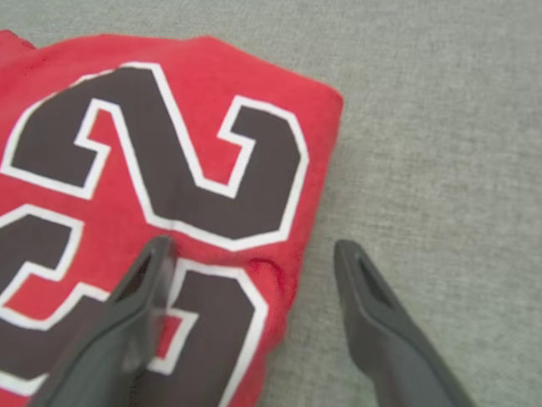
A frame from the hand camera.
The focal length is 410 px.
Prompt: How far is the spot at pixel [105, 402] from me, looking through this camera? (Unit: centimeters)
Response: Roughly 6.4 centimeters.

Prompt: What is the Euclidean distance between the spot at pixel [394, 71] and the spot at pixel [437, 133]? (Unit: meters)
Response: Just about 0.037 meters.

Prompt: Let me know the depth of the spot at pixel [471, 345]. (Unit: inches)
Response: It's 3.9 inches away.

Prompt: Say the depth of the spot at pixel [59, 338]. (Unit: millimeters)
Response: Roughly 90 millimeters from the viewpoint.

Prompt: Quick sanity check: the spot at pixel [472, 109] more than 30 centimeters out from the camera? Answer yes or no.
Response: No

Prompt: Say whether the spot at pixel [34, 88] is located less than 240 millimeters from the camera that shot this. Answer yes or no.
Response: Yes

